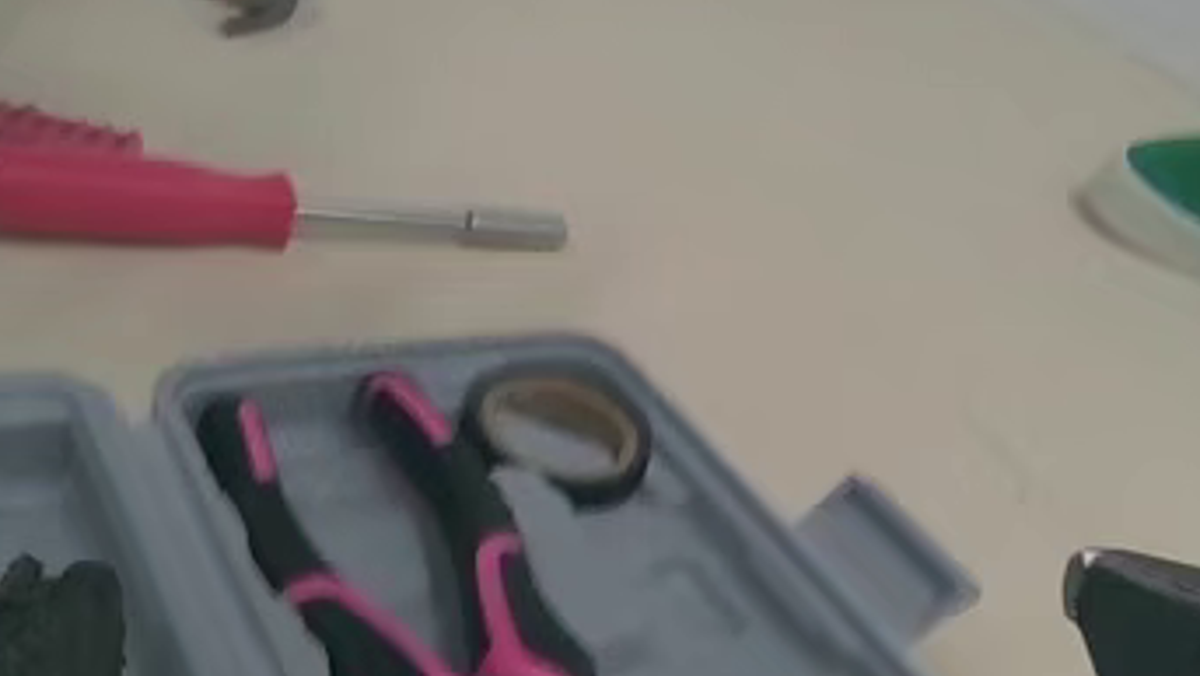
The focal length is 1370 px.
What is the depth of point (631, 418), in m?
0.32
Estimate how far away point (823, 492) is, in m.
0.34
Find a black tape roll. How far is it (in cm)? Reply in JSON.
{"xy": [526, 411], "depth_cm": 31.9}
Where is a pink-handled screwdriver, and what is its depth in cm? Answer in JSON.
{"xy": [92, 194], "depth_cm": 36.1}
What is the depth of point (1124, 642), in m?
0.09
